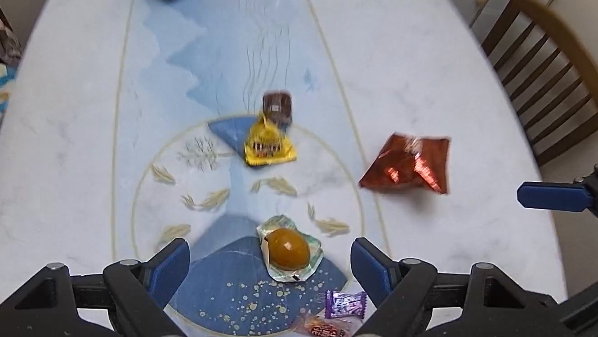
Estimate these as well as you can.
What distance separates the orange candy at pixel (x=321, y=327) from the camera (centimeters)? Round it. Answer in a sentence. Along the camera's viewing axis, the orange candy at pixel (x=321, y=327) is 30cm out.
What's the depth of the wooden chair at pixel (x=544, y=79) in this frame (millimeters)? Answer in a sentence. From where the picture was taken, the wooden chair at pixel (x=544, y=79) is about 748mm away.
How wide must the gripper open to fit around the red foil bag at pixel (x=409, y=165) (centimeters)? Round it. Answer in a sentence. To grasp the red foil bag at pixel (x=409, y=165), the gripper must open about 6cm.
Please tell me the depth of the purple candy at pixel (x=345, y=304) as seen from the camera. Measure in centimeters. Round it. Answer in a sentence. Seen from the camera, the purple candy at pixel (x=345, y=304) lies at a depth of 32cm.
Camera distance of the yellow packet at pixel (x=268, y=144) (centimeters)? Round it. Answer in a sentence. The yellow packet at pixel (x=268, y=144) is at a depth of 36cm.
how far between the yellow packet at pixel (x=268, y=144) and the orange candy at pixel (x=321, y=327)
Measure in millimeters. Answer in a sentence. The direct distance between the yellow packet at pixel (x=268, y=144) and the orange candy at pixel (x=321, y=327) works out to 198mm.
